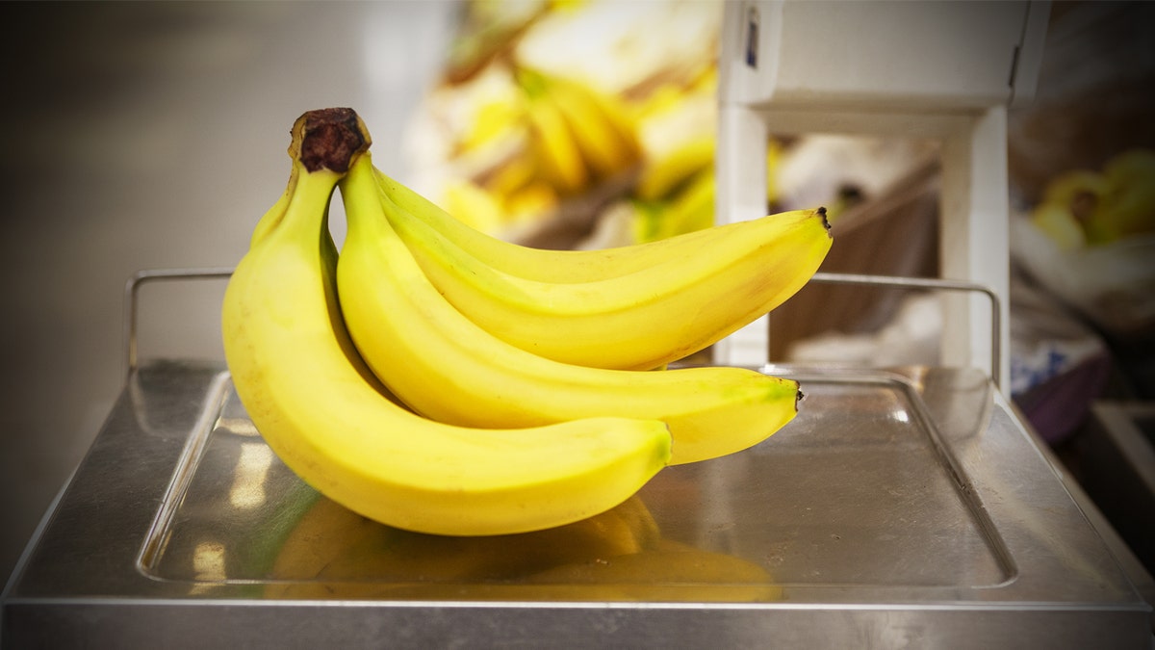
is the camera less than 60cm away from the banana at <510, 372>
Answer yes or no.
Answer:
Yes.
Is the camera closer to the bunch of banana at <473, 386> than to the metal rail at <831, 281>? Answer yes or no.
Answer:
Yes.
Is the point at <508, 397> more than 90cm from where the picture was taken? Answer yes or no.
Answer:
No.
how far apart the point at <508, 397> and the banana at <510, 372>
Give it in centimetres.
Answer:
Somewhere around 0.9cm.
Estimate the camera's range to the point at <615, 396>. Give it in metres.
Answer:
Around 0.460m.
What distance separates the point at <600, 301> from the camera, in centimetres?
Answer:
It's about 47.5cm away.
